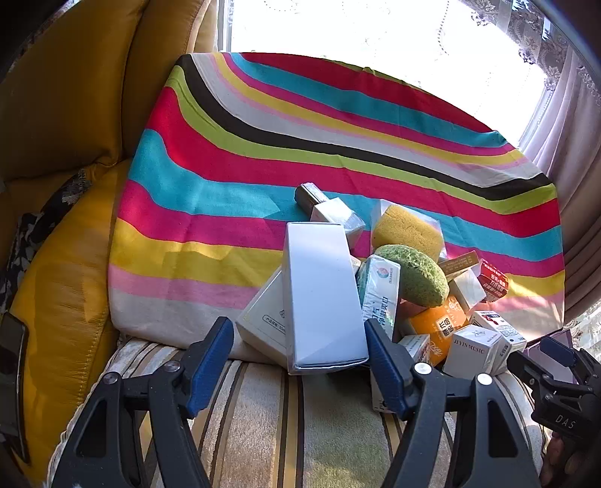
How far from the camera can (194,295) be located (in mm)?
195

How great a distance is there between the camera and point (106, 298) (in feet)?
0.569

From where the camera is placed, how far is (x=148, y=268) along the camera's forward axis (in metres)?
0.200

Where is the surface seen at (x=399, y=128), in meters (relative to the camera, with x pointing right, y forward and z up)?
(0.263, 0.479, 0.335)

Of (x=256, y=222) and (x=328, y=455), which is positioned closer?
(x=328, y=455)

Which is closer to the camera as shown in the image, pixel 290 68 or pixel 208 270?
pixel 208 270

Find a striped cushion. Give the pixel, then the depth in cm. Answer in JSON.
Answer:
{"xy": [263, 420], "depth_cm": 11.2}

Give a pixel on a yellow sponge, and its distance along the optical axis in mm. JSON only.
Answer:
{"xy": [408, 231], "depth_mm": 190}

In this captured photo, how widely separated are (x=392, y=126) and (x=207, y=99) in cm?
43.7

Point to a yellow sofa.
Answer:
(75,94)

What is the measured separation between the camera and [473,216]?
13.29 inches

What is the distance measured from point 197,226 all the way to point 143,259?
0.233 feet

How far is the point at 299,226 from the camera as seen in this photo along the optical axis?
132 millimetres

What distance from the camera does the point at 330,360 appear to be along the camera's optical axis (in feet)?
0.312

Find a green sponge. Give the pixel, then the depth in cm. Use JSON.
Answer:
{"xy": [417, 274], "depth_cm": 15.7}

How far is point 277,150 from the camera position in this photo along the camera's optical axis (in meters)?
0.344

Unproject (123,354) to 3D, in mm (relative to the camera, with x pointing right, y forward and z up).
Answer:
(-154, 151, -84)

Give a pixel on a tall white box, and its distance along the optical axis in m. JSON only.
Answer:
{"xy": [323, 297], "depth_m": 0.111}

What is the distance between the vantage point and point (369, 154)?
387 millimetres

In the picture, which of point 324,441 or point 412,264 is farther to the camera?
point 412,264

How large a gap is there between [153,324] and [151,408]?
5.95 inches

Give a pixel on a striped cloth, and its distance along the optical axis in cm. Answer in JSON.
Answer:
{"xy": [263, 158], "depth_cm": 32.7}

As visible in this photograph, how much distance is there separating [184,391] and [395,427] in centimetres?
12.7
